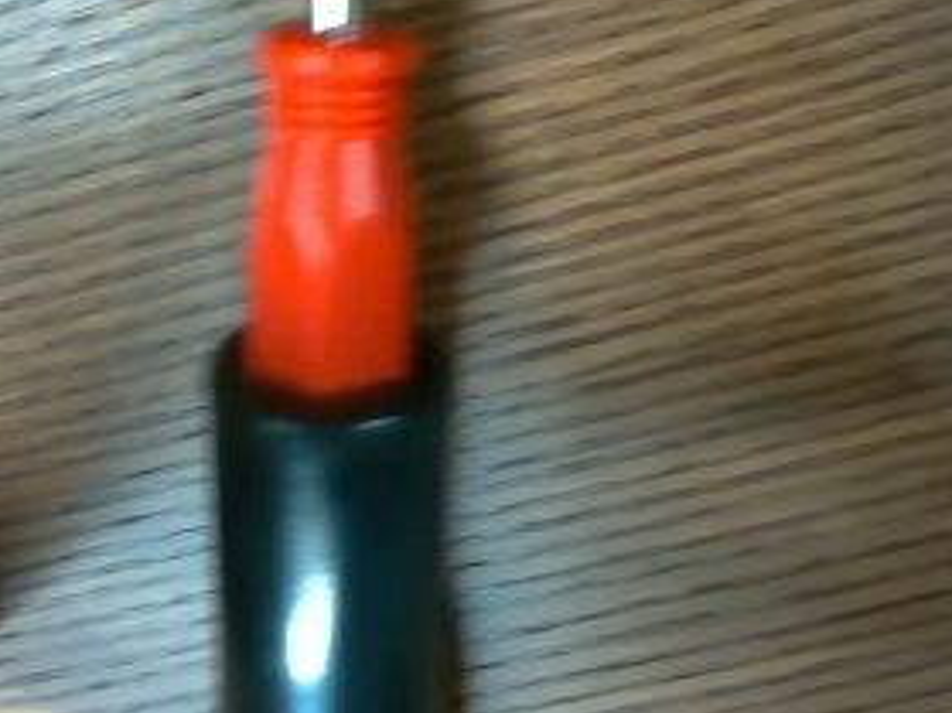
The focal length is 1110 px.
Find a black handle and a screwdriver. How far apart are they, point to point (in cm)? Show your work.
Black handle: at (325, 469), depth ≈ 7.6 cm
Screwdriver: at (332, 376), depth ≈ 7.6 cm
Gap across the image ≈ 0.6 cm
Depth gap = 7.6 - 7.6 = 0.0 cm
Straight-line distance = √(gap across the image² + depth gap²) = √(0.6² + 0.0²) = 0.6 cm
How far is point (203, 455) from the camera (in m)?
0.095
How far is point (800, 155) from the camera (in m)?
0.084
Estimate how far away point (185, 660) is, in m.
0.103
